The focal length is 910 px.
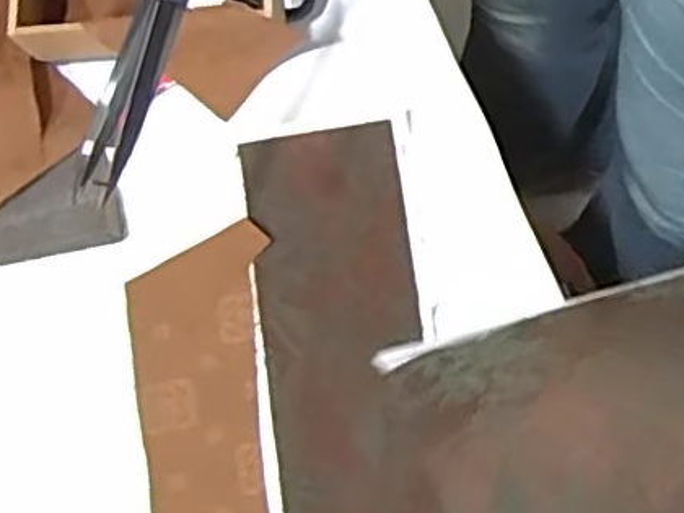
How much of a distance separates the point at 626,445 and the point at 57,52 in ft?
1.376

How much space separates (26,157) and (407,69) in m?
0.246

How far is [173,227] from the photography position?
635 millimetres

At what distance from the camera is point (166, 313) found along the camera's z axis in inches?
22.74

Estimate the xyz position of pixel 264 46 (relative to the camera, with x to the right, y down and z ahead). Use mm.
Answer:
(-49, -139, 598)

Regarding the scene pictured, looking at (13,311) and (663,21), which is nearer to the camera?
(663,21)

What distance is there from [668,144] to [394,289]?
0.261m

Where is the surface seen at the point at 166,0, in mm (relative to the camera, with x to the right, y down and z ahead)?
(-79, -118, 419)

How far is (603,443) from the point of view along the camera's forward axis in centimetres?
40.2

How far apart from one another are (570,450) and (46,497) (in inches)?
17.88

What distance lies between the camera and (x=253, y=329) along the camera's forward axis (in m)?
0.577

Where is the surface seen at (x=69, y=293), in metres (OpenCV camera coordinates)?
(-0.184, 0.025, 0.642)

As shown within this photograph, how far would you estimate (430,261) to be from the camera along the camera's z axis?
575 mm

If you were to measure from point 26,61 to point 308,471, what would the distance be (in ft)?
1.030

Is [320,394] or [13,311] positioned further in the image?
[13,311]

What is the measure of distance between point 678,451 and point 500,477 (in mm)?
79

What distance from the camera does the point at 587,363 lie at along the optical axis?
389mm

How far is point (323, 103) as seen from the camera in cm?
60.0

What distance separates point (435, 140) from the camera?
0.584m

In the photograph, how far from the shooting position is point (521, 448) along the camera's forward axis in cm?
40.3
